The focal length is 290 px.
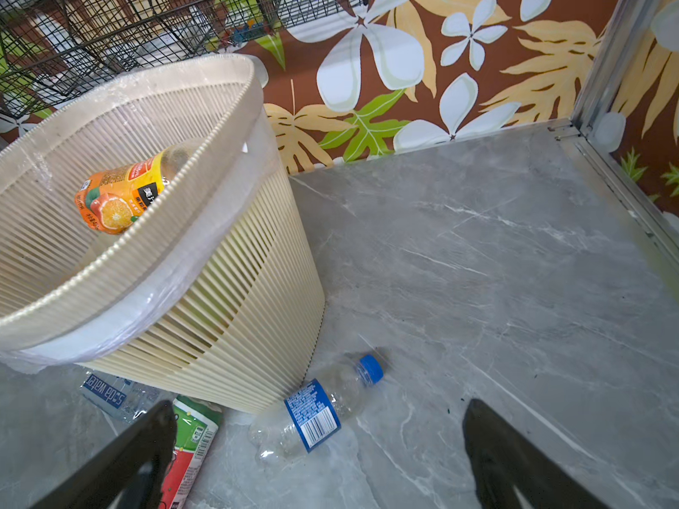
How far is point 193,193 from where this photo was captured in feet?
0.480

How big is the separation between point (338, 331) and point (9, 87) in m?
0.752

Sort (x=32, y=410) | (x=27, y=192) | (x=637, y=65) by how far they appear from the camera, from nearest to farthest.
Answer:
(x=27, y=192)
(x=32, y=410)
(x=637, y=65)

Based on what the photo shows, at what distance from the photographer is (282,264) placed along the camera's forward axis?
0.265 metres

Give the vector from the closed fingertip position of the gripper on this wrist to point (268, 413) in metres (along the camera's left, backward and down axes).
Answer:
(0.067, -0.205, 0.108)

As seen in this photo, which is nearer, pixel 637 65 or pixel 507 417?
pixel 507 417

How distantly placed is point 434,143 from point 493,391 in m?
0.446

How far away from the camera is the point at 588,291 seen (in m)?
0.370

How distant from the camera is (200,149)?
149 mm

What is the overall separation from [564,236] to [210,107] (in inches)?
18.55

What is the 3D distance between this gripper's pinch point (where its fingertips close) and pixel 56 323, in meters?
0.118

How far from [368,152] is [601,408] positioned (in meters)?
0.513

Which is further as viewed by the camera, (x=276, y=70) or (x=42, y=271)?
(x=276, y=70)

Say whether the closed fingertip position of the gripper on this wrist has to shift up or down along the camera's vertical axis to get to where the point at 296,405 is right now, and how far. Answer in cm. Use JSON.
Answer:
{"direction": "down", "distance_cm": 9.8}

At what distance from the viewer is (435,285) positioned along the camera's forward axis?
1.350 ft

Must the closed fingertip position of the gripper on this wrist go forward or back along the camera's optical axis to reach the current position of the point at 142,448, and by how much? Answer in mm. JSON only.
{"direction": "back", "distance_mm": 18}

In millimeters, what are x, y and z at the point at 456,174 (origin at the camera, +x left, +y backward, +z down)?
(-204, -523, -132)

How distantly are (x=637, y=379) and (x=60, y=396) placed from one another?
0.763m

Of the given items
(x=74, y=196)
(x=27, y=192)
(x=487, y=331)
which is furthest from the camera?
(x=487, y=331)

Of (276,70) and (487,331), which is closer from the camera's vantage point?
(487,331)

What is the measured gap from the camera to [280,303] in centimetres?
27.0

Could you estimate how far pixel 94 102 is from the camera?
0.908 ft

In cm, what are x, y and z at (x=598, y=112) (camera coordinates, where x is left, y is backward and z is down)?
(-45.3, -54.3, -23.5)

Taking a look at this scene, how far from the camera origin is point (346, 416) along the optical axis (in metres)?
0.317

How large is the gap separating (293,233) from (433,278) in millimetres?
227

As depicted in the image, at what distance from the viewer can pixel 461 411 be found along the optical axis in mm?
323

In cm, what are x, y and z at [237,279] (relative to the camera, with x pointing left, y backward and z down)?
(7.4, -20.2, 1.7)
